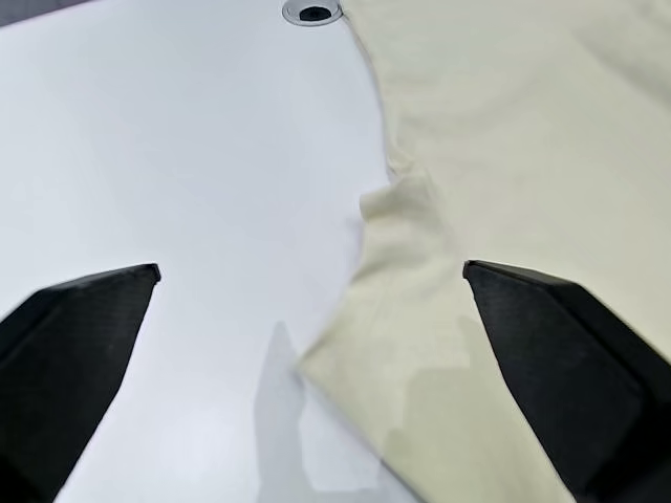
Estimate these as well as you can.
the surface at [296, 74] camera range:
11.0 inches
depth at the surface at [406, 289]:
6.9 inches
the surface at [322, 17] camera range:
12.7 inches
